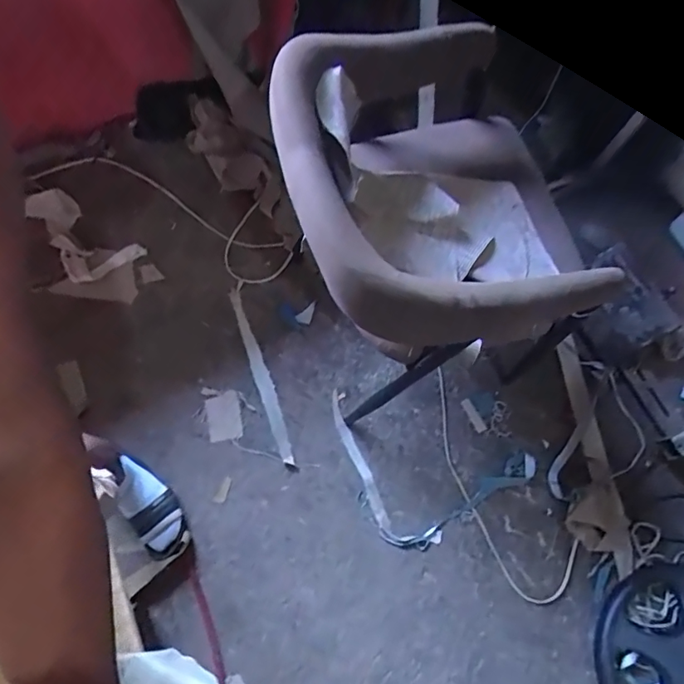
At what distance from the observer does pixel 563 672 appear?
1127mm

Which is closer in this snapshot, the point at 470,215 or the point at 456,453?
the point at 470,215

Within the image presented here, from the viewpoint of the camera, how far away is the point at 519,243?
825mm

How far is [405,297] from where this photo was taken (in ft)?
2.066

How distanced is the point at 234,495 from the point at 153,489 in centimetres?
19.1

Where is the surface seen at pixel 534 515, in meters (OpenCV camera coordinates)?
(0.470, 0.424, 1.214)

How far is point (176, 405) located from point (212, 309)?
11.38 inches

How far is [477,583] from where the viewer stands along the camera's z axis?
1.181 m

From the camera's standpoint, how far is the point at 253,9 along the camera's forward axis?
1400mm

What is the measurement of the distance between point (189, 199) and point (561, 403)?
4.006 feet

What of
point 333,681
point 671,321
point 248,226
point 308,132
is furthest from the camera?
point 248,226

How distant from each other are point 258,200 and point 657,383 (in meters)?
1.237

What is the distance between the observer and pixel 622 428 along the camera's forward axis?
126.8cm

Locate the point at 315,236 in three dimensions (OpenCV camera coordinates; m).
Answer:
(-0.034, -0.138, 0.651)

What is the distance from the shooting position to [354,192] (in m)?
0.744

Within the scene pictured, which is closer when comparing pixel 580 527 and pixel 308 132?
pixel 308 132

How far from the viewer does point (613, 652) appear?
1.123m

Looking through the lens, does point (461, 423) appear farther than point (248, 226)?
No

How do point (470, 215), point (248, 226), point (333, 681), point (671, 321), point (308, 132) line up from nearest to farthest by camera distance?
point (308, 132) → point (470, 215) → point (333, 681) → point (671, 321) → point (248, 226)

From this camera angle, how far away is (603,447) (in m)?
1.242

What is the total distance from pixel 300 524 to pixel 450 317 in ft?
2.531

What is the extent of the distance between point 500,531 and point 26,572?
3.684 feet

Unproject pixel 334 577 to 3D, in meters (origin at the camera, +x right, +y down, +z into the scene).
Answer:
(-0.019, 0.552, 1.168)
